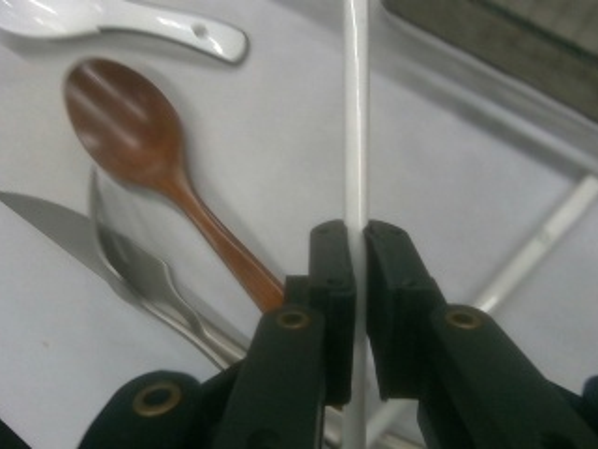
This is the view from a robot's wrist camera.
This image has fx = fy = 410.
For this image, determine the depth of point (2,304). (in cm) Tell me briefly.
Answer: From the viewpoint of this photo, point (2,304) is 19.1 cm away.
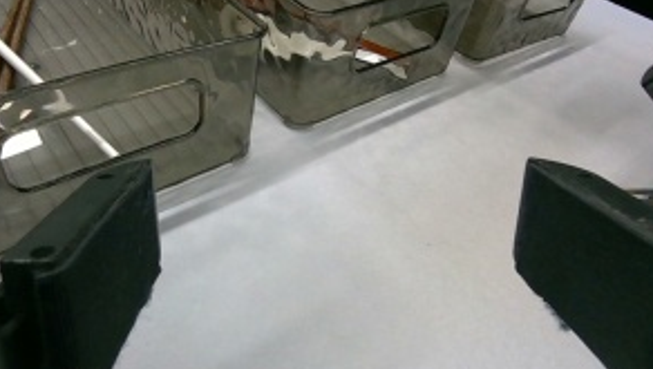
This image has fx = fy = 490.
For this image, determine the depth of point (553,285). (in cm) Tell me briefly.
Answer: From the viewpoint of this photo, point (553,285) is 9.1 cm away.
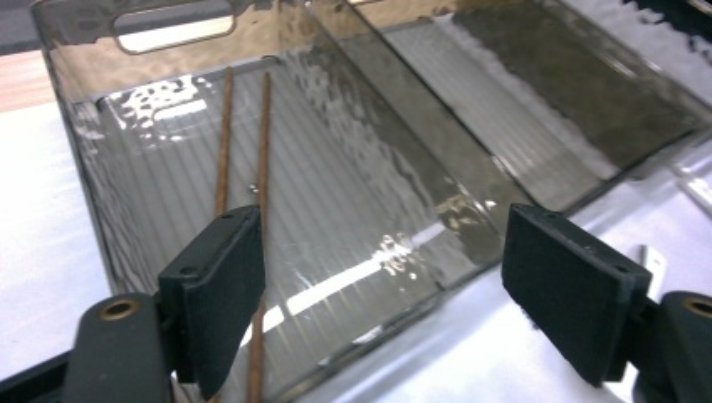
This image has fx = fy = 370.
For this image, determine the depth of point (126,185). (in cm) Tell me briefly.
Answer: From the viewpoint of this photo, point (126,185) is 23.9 cm away.
